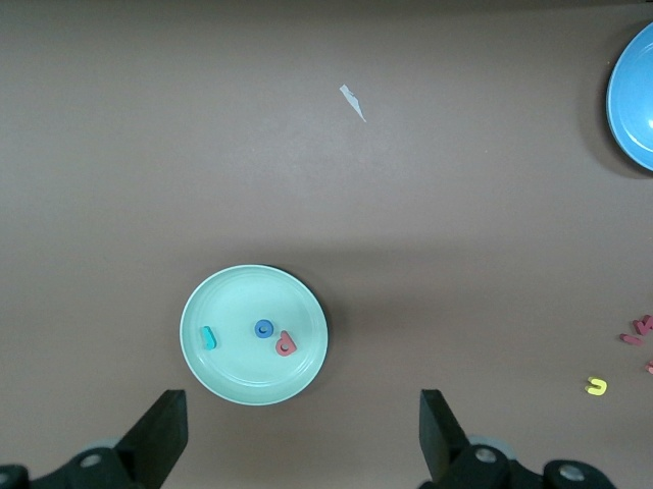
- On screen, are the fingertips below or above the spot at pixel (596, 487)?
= above
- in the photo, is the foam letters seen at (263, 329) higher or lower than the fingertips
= higher
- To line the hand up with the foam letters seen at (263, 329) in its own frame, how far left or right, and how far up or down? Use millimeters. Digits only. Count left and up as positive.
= 82, -83
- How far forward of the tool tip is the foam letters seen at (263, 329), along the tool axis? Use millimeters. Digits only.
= 377
